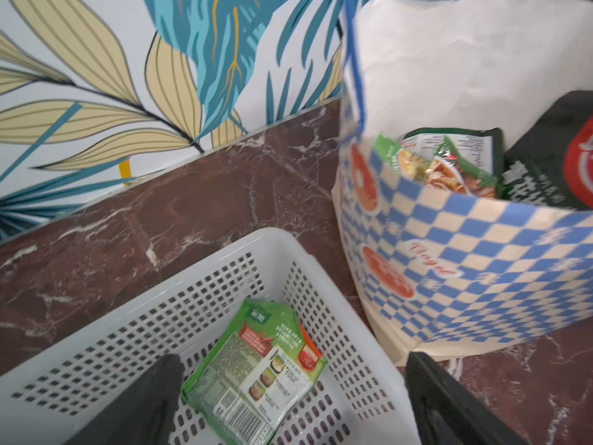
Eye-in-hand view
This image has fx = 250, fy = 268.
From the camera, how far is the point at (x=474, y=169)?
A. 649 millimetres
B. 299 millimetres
B
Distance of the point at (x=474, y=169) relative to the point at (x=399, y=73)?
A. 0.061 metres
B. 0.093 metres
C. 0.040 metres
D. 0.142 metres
D
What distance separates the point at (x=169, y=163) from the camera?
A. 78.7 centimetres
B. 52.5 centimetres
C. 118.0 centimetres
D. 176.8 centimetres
B
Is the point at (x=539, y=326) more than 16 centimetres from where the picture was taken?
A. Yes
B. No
A
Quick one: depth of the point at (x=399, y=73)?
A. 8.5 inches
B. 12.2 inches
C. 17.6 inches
B
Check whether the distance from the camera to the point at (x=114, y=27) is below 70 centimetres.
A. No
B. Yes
B
